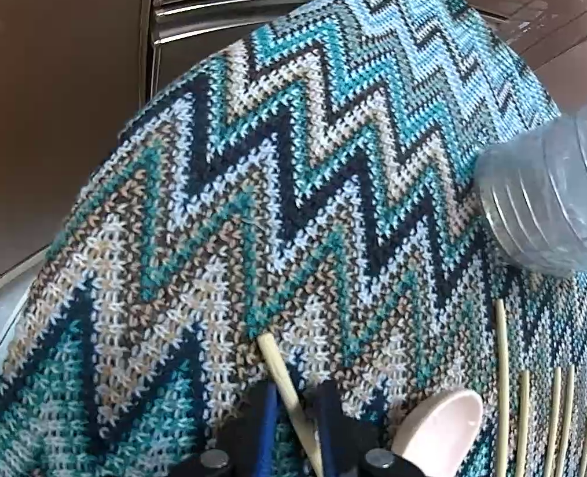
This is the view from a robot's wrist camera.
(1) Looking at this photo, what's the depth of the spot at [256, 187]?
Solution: 13.4 centimeters.
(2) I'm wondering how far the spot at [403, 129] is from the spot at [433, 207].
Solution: 4.4 centimeters.
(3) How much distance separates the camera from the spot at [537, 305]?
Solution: 18.6 centimeters.
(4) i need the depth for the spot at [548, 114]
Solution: 26.9 centimeters.
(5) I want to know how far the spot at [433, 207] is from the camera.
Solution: 16.8 centimeters.
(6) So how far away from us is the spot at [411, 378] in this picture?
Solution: 13.7 centimeters.
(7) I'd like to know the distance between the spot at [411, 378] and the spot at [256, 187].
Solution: 10.2 centimeters.
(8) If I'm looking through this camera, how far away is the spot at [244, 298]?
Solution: 12.1 centimeters.
